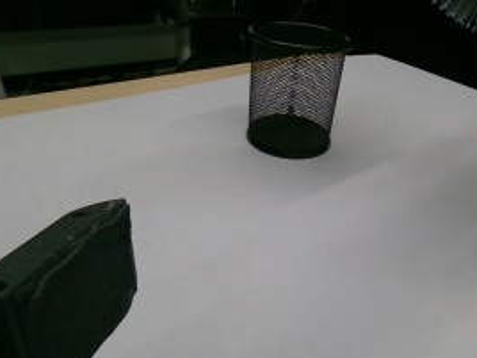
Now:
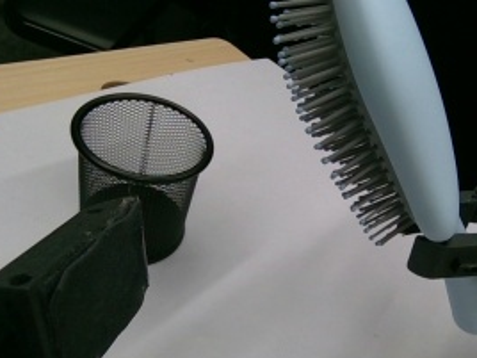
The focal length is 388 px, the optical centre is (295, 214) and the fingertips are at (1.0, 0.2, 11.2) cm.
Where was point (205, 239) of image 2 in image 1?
[350, 145]
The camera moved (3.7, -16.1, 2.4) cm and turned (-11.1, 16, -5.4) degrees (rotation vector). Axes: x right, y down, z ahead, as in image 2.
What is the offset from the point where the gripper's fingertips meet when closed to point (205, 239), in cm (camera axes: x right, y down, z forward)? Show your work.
In image 1: (350, 145)
Lens distortion: small
With the camera's turn undone = (350, 145) rotated by (11.1, -16, 5.4) degrees = (251, 64)
Disparity in y = 64 − 239 = -175 px
Pixels from centre = 64 − 214 = -150 px
Depth = (focal length × move down − pixels from centre × move ahead) / disparity = (388 × (-16.1) − (-150) × 2.4) / (-175) = (-6246.8 − (-360)) / (-175) = -5886.8 / (-175) = 33.6 cm
Right of the camera = (x − centre x) × depth / focal length = (205 − 295) × 33.6 / 388 = -7.8 cm
Down from the camera = (y − centre y) × depth / focal length = (239 − 214) × 33.6 / 388 = 2.2 cm
From the fingertips = (right, down, depth) − fingertips = (-7.8, 2.2, 33.6) − (1.0, 0.2, 11.2) = (-8.8, 2.0, 22.4) cm
Between the fingers? no
